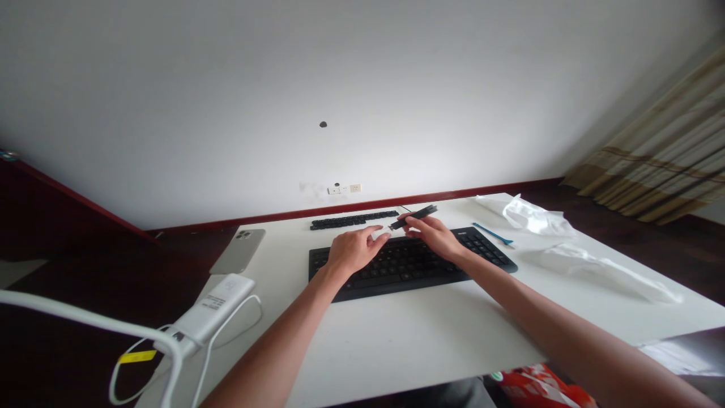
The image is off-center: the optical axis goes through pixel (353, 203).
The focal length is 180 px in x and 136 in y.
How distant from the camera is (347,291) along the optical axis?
1.088 ft

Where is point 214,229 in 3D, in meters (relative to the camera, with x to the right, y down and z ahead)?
(-1.238, 0.312, 1.561)

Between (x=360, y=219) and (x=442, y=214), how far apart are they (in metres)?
0.25

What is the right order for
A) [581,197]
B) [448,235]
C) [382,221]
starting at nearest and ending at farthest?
[448,235]
[382,221]
[581,197]

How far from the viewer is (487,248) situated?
1.291 ft

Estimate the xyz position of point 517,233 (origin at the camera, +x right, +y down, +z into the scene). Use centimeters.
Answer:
(41.4, 10.2, 43.9)

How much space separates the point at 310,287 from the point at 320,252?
12.6 cm

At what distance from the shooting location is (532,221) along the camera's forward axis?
18.27 inches

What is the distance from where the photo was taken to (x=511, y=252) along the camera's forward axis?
0.40 m

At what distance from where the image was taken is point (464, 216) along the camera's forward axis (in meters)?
0.52

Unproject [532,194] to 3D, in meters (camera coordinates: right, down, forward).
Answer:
(1.888, -0.118, 1.835)

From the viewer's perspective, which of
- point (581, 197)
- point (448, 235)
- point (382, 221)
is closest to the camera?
point (448, 235)

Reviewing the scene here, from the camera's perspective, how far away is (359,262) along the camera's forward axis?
32.3 cm

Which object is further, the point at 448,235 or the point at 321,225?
the point at 321,225

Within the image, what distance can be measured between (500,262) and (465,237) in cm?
8.6

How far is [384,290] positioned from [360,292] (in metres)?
0.05

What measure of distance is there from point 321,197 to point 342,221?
0.96 meters

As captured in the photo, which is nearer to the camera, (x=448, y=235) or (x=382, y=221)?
(x=448, y=235)

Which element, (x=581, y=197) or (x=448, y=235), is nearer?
(x=448, y=235)

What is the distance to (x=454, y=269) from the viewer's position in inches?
14.00

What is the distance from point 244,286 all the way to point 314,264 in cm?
14.2

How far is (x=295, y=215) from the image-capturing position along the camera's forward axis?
1.40 metres

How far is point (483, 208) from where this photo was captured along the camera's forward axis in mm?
537
